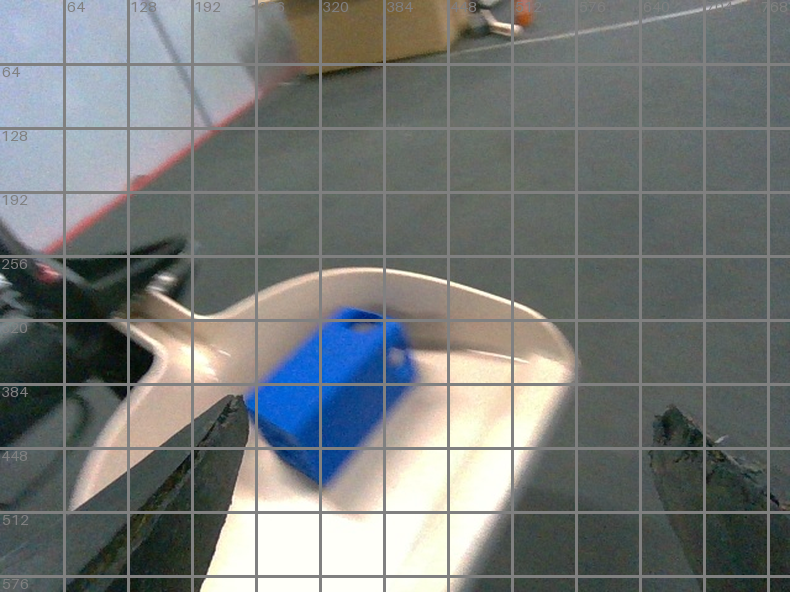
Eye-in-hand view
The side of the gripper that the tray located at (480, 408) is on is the right.
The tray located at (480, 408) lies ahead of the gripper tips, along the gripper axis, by 116 millimeters.
